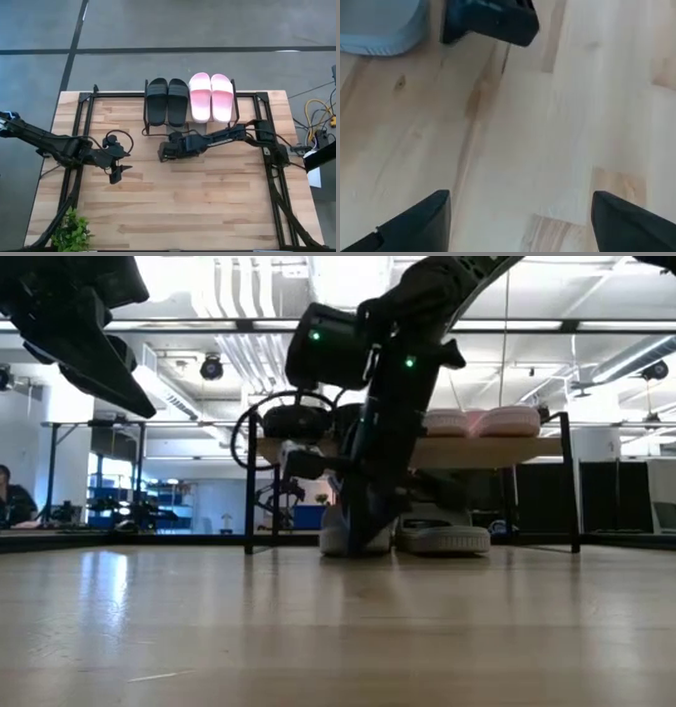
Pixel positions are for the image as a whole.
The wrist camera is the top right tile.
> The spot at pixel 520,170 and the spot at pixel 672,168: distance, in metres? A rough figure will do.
0.12 metres
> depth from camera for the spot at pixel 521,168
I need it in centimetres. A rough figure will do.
26 centimetres
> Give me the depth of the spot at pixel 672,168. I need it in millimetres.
268 millimetres
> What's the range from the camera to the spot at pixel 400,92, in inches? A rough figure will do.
11 inches
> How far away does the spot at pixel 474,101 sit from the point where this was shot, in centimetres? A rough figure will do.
28 centimetres
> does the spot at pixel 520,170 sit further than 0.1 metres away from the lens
yep
